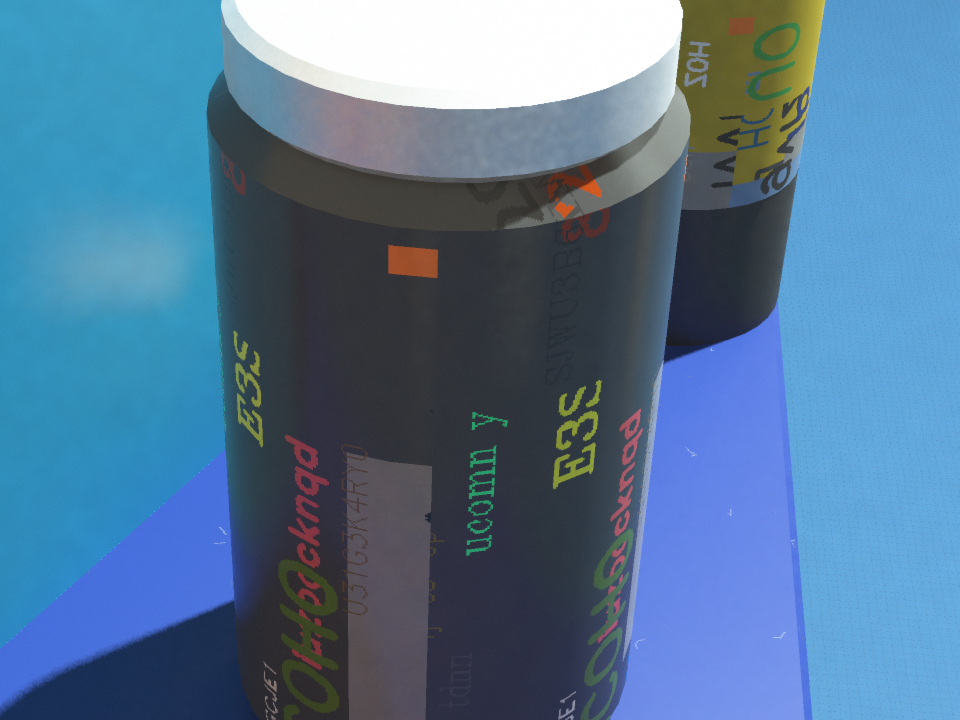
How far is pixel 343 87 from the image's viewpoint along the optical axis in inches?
10.10

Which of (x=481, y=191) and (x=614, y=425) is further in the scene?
(x=614, y=425)

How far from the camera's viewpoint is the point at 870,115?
2250 mm

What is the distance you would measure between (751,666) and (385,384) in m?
0.13

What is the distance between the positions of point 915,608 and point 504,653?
1282 mm

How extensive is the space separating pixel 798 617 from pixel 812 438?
1357 mm

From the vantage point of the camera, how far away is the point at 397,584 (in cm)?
30.2

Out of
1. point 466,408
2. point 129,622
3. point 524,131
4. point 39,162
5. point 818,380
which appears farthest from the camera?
point 818,380

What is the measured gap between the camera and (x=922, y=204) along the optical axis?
6.820 ft

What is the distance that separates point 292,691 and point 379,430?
69 mm

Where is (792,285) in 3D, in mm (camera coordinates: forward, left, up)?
(1931, -330, 79)

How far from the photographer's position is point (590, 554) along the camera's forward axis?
12.27 inches

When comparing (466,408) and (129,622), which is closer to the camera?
(466,408)

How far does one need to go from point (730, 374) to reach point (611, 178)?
189 millimetres

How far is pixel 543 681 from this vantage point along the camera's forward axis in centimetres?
32.2

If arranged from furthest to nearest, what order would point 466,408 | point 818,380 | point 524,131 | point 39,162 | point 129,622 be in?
point 818,380 → point 129,622 → point 39,162 → point 466,408 → point 524,131

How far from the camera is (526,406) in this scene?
28.3 cm

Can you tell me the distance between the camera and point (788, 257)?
6.484 feet

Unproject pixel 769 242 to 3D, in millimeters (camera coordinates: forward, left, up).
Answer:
(455, -72, 29)

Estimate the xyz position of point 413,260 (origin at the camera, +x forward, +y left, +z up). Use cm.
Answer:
(26.5, 1.0, 1.4)

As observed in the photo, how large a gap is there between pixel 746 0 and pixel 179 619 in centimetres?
18.3

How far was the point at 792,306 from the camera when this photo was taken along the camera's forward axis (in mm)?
1899

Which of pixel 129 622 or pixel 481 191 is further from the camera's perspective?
pixel 129 622
